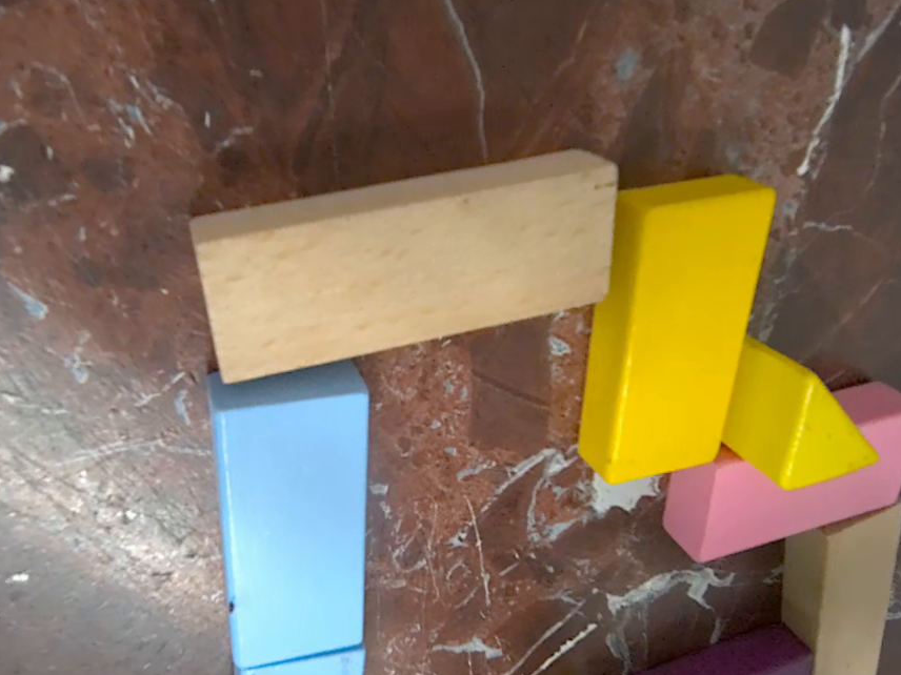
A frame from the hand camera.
**If you scatter-plot the objects' pixel coordinates on matplotlib's default y-up axes without inverting them, which of the pink brick at column 733, row 513 or the yellow brick at column 691, row 228 is plotted higher?**
The pink brick.

**Facing the same way as the lens, would the yellow brick at column 691, row 228 be off to your left or right?**
Right.

